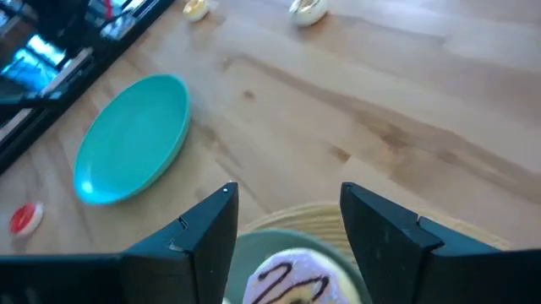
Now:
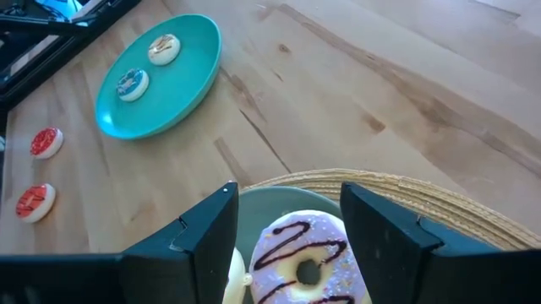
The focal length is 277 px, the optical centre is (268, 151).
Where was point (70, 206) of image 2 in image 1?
hidden
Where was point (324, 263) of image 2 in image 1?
[311, 300]
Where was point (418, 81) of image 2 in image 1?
[372, 109]
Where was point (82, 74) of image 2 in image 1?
[59, 143]
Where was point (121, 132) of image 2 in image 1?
[102, 196]
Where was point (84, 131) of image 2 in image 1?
[65, 200]
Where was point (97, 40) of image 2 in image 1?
[71, 108]
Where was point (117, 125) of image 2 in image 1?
[98, 190]
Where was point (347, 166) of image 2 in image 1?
[321, 199]
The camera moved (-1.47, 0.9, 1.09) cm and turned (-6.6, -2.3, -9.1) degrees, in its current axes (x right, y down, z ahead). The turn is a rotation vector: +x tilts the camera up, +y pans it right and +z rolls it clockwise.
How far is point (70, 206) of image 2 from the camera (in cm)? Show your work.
Match in image 1: hidden, so can't triangulate
Depth: about 33.8 cm
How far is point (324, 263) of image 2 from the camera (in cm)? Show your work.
Match in image 1: (311, 300)
Lens distortion: small
Corrected for the turn = (311, 300) rotated by (6.6, 2.3, 9.1) degrees = (299, 267)
Disparity in x = 299 - 324 = -25 px
Pixels from centre = 299 - 268 = 31 px
Depth = (focal length * move right - pixels from centre * move ahead) / disparity = (277 * (-1.47) - 31 * 1.09) / (-25) = (-407.19 - 33.79) / (-25) = -440.98 / (-25) = 17.6 cm
